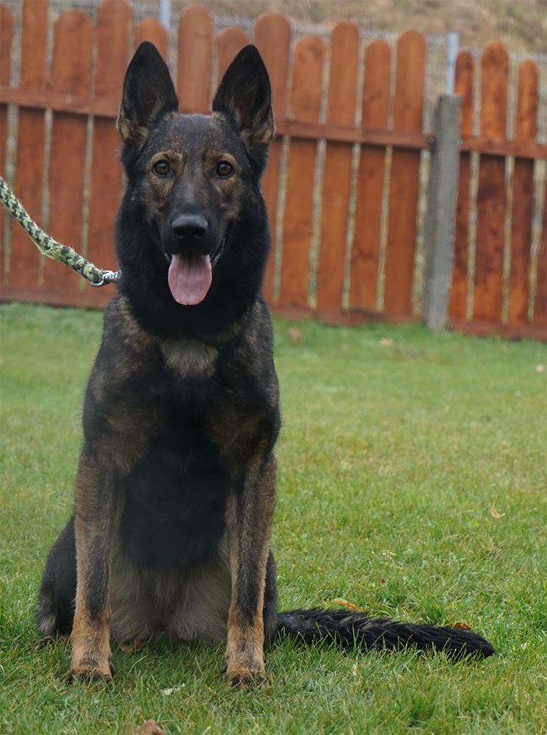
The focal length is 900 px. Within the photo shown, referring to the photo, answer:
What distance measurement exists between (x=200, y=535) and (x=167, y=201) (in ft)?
3.58

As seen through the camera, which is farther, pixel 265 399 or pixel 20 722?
pixel 265 399

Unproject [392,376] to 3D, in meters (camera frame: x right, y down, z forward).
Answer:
(1.06, 0.08, 8.00)

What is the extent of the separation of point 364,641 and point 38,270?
6.68 meters

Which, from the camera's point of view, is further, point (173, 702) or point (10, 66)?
point (10, 66)

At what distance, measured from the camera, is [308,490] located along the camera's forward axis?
476cm

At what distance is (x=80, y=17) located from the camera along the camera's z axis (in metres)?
8.70

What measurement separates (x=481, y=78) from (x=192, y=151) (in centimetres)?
736

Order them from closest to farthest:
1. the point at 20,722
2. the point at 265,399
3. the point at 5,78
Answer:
the point at 20,722 → the point at 265,399 → the point at 5,78

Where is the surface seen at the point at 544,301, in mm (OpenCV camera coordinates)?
(2914, -707, 9680)

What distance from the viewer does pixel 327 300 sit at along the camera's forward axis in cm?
923

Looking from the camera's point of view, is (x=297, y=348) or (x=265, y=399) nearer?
(x=265, y=399)

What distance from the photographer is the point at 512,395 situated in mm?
7508

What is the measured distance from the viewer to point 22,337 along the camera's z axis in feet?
27.2

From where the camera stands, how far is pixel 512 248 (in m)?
9.55

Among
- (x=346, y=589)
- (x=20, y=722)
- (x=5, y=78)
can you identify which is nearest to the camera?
(x=20, y=722)

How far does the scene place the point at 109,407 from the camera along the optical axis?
2766 mm

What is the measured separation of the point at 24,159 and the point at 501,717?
7555 millimetres

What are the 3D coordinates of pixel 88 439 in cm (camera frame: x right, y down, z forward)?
(-58, 22, 281)

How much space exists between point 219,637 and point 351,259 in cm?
652

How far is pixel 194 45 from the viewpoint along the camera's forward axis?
890 centimetres

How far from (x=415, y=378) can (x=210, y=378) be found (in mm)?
5315

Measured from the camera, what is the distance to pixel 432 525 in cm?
424
